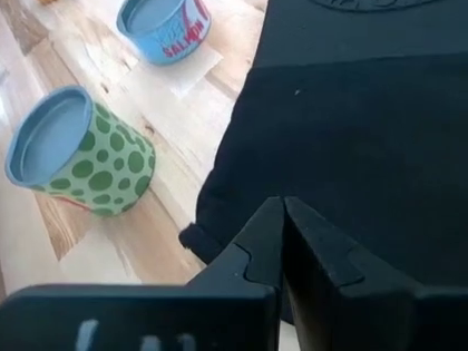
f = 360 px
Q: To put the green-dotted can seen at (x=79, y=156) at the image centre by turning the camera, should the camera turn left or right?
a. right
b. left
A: b. left
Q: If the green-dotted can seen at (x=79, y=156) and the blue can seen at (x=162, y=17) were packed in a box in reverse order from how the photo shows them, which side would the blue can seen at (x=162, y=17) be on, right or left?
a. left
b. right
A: a. left
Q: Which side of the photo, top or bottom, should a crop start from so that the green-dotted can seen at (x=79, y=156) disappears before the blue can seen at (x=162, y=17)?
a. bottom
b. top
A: a. bottom
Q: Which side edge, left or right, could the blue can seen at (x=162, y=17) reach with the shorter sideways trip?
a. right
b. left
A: b. left
